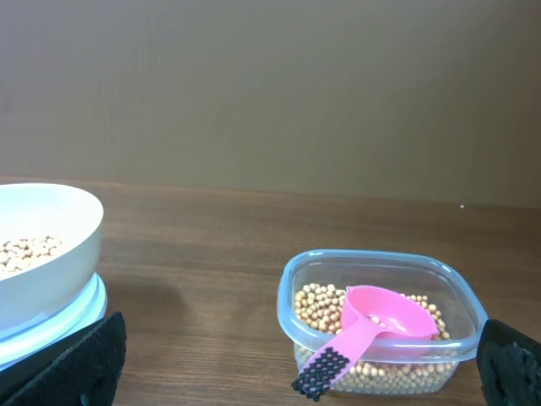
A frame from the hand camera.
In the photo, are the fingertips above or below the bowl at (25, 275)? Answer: Below
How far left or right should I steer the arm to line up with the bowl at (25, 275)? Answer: 18.6 cm to the left
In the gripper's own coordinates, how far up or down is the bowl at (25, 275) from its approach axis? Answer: 7.3 cm down
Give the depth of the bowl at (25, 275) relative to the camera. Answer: About 24.1 cm
